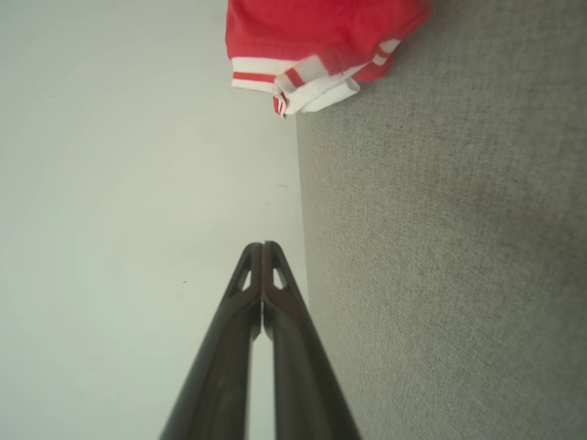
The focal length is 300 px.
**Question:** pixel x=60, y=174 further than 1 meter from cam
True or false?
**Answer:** False.

